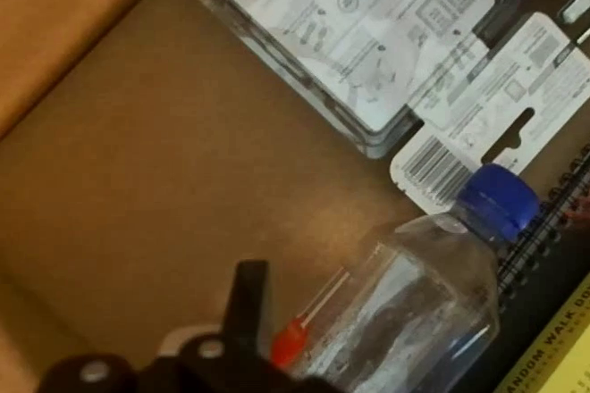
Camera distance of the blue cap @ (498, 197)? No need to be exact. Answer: About 26 cm.
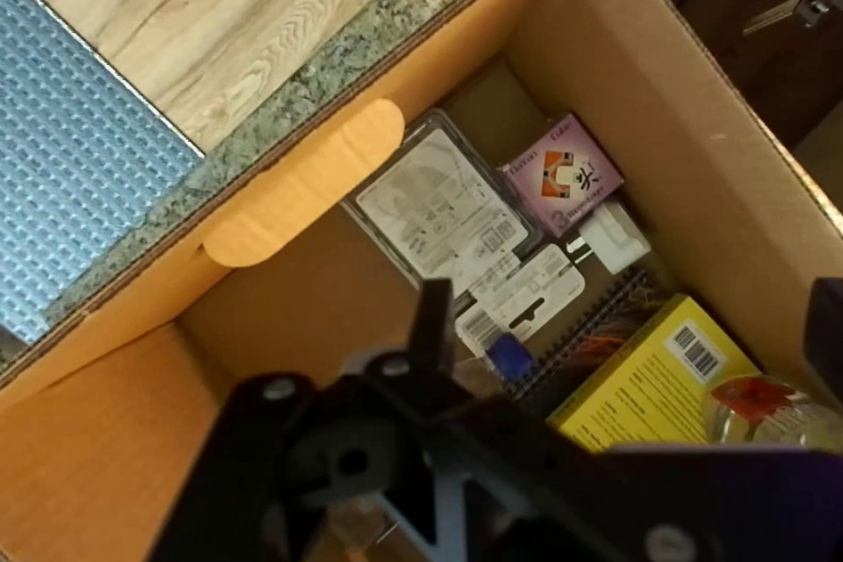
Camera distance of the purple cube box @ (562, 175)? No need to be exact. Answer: About 44 cm.
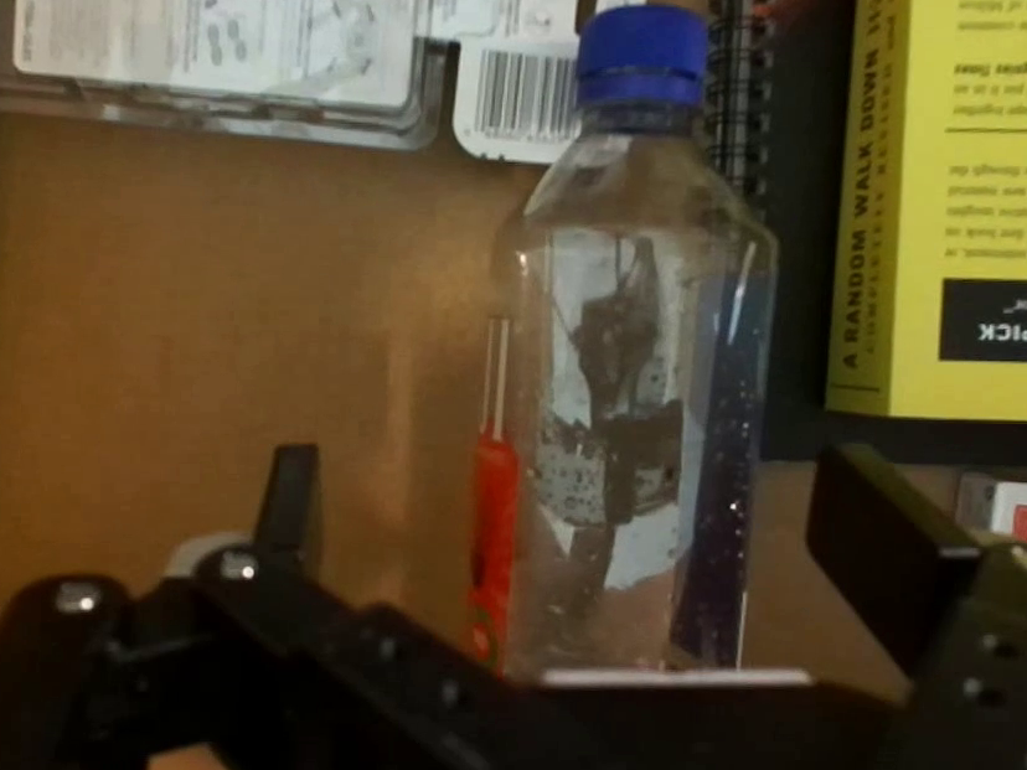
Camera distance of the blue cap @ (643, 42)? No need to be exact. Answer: About 21 cm.
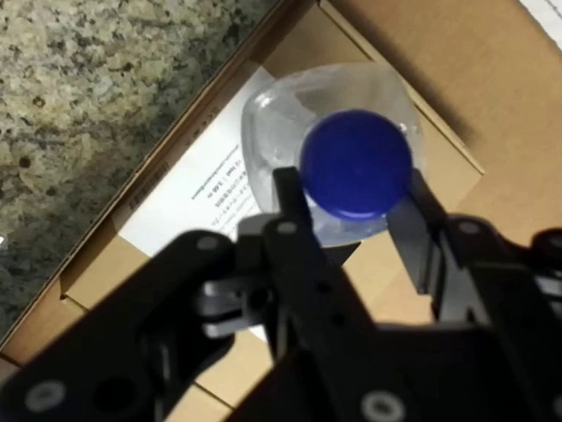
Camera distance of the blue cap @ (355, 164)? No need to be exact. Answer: About 15 cm.
